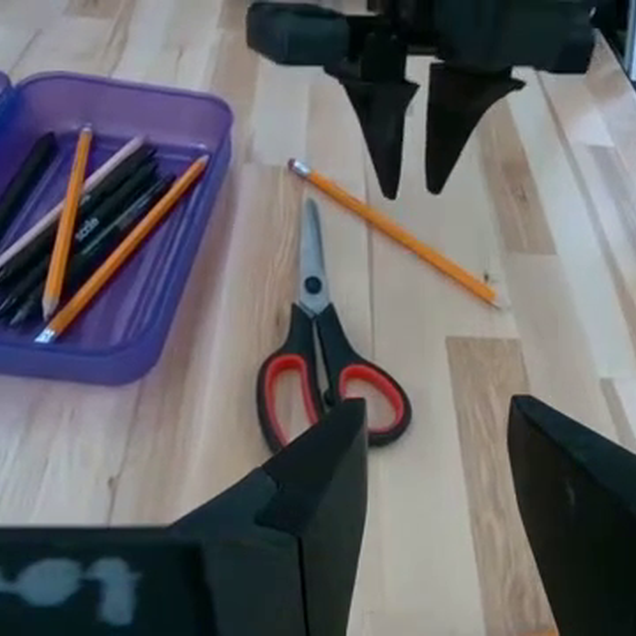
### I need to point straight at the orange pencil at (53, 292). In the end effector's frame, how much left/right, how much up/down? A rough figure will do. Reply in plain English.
In the gripper's own frame, pointing the fingers straight at the orange pencil at (53, 292) calls for a shift of 19 cm to the left and 3 cm down.

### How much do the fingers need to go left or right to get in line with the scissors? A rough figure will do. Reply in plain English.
Compared with the fingertips, the scissors sit off to the side by 6 cm to the left.

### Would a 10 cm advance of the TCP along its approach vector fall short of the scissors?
yes

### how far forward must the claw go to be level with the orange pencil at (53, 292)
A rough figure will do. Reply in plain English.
The remaining forward travel before the fingers are even with the orange pencil at (53, 292) is 18 cm.

